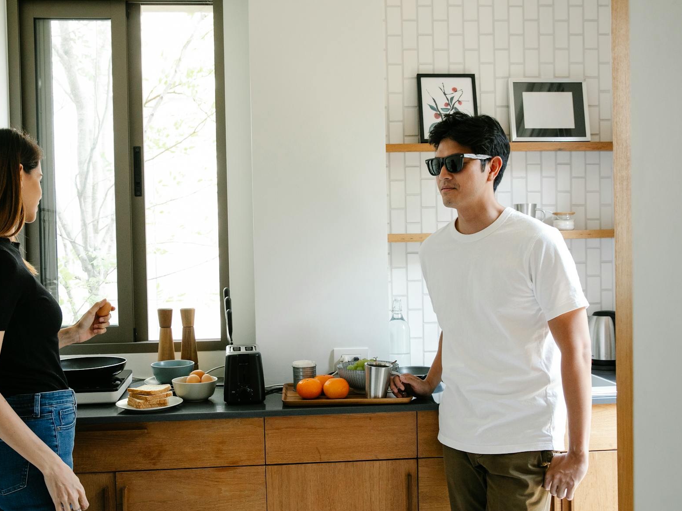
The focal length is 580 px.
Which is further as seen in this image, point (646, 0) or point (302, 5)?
point (302, 5)

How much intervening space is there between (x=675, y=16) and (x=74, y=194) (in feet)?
9.06

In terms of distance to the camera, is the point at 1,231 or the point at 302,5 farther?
the point at 302,5

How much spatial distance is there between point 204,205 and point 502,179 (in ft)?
4.96

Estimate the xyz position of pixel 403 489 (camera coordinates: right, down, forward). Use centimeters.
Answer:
(24, 90, 221)

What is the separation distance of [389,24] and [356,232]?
3.61 feet

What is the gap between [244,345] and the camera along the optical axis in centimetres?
245

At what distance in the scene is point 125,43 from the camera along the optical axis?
2849mm

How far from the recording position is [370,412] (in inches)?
86.1

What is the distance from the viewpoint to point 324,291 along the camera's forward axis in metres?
2.61

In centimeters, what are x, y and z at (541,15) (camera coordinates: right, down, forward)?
(102, -123, 300)

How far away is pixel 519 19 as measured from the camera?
2.98 m

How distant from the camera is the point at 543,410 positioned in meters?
1.77

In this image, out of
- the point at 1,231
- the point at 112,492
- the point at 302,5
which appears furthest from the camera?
the point at 302,5

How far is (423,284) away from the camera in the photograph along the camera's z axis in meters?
2.94

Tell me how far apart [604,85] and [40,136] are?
113 inches

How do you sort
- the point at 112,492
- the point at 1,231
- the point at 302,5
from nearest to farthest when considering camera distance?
the point at 1,231
the point at 112,492
the point at 302,5

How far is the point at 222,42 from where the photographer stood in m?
2.87

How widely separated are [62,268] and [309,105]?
1484 mm

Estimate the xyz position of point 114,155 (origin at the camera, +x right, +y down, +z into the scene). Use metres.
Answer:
(-1.13, -0.50, 2.84)

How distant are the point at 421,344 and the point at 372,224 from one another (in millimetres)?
727

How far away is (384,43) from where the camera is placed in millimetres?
2834
